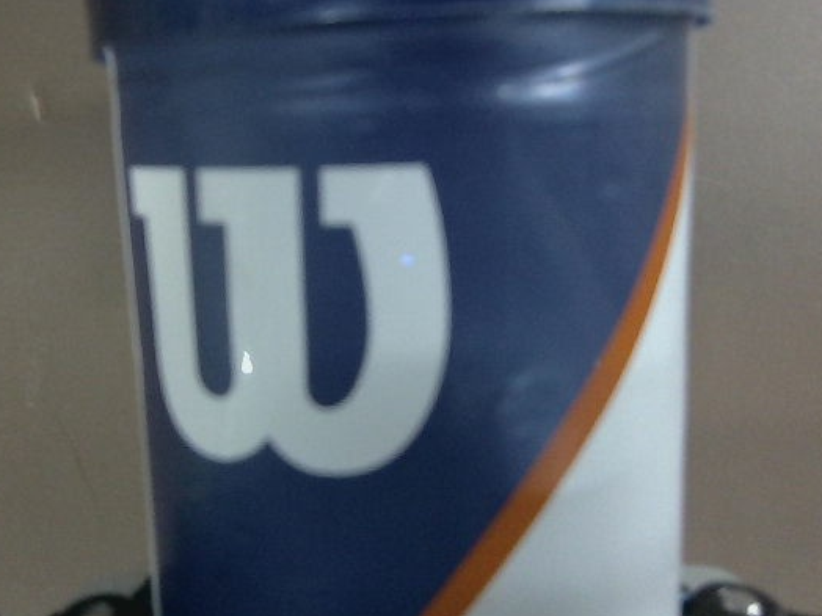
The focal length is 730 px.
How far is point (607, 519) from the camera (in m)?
0.14
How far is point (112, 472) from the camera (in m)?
0.16
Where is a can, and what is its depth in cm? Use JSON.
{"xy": [402, 108], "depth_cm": 12.2}
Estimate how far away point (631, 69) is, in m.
0.14
